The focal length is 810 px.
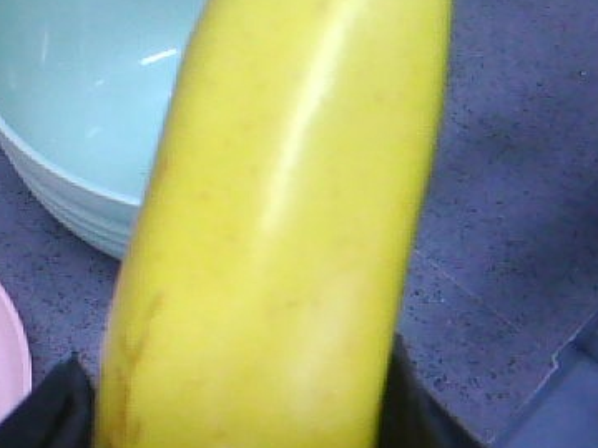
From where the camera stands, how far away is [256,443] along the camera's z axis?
0.10 m

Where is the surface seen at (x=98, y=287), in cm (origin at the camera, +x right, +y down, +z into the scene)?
(-9.3, 3.0, 37.3)

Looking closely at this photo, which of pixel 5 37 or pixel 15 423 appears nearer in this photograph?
pixel 15 423

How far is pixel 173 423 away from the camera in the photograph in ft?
0.31

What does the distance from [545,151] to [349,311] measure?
402 mm

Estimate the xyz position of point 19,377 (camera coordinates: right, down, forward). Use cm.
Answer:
(-11.0, 6.0, 31.4)

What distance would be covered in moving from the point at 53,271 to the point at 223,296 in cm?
29.7

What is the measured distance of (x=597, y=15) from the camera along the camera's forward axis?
0.57m

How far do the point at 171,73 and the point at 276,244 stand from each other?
0.36 meters

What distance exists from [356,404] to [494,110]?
417 mm

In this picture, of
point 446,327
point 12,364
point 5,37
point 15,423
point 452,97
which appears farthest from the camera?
point 452,97

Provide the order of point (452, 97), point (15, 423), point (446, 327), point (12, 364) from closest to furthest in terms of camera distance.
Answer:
point (15, 423), point (12, 364), point (446, 327), point (452, 97)

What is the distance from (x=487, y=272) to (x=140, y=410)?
33.6cm

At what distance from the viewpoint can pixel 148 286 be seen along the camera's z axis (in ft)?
0.33

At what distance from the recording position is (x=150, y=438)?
96mm

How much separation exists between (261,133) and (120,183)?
310 millimetres

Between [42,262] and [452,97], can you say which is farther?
[452,97]

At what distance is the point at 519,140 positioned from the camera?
481 mm

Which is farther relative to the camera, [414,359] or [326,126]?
[414,359]

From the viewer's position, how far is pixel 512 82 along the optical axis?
51.6 centimetres

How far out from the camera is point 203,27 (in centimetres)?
11.4

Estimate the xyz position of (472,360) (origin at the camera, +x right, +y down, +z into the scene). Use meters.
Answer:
(0.079, 0.063, 0.378)

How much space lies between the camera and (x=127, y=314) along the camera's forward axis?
103 mm
